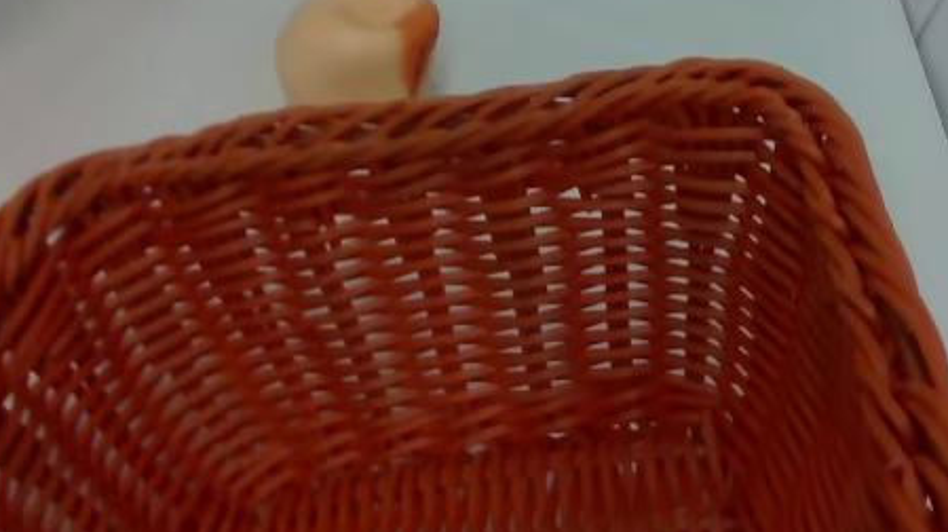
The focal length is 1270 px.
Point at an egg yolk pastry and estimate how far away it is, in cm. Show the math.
Position in the image: (355, 41)
Edges: (277, 41), (435, 41)
Size in pixels = 435 − 277 = 158 px
Actual size ≈ 5.1 cm
Distance = focal length × actual size ÷ size in pixels = 1270 × 5.1 ÷ 158 = 41.0 cm
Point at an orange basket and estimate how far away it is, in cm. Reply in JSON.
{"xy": [503, 372], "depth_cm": 33.3}
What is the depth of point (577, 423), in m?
0.348
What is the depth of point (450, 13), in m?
0.519
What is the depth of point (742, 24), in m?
0.600
